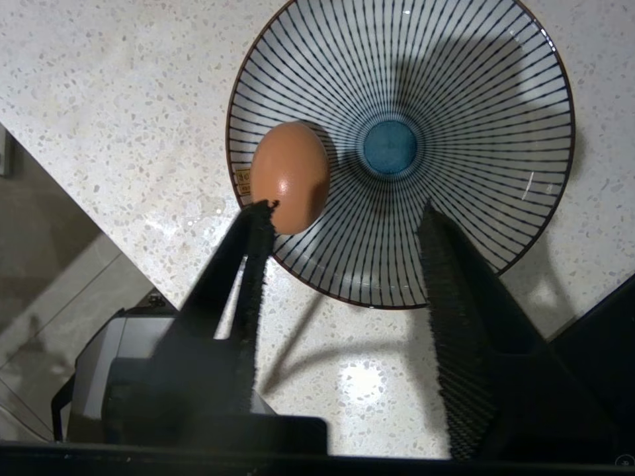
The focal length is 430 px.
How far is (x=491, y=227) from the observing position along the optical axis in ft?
0.794

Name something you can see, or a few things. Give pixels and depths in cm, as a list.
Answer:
- egg (289, 174): 22.0 cm

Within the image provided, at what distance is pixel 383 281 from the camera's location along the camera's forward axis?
0.247 meters

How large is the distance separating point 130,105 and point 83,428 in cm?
67.1

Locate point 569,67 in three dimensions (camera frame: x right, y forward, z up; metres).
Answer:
(0.146, 0.251, 0.099)

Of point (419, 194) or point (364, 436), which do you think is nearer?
point (419, 194)

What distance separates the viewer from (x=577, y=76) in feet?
0.824

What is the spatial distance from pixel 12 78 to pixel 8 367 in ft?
4.045

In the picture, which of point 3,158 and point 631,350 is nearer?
point 631,350

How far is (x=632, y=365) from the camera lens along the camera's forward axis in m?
0.258

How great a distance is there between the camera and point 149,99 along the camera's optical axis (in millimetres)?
258

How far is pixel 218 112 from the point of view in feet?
0.846

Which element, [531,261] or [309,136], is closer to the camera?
[309,136]

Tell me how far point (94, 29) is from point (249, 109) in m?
0.113

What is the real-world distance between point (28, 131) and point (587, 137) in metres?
0.342

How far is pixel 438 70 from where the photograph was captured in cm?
24.0

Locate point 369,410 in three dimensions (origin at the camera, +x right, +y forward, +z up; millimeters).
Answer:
(34, 283, -115)

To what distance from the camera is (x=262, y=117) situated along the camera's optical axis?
24.1 cm
